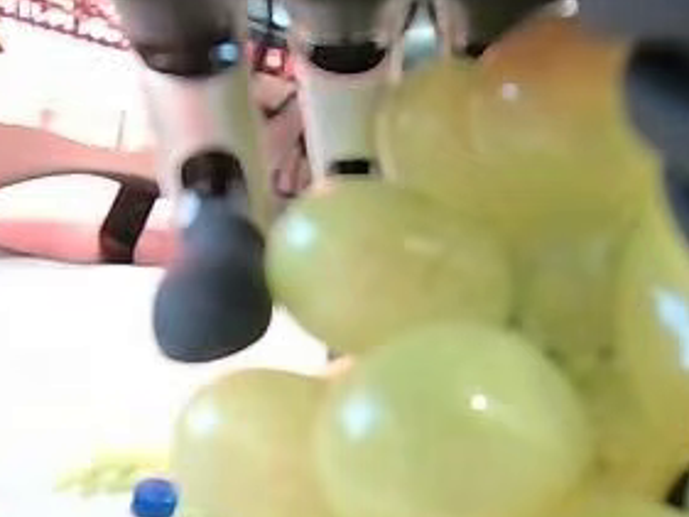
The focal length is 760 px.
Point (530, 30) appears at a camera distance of 0.100 metres.
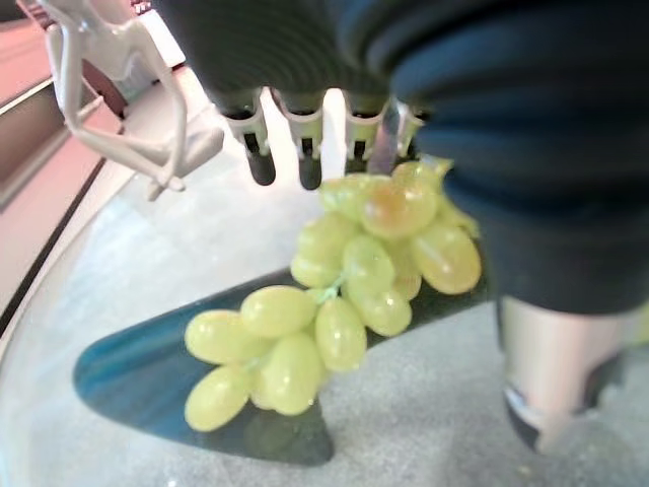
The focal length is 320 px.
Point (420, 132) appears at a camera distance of 0.060 metres.
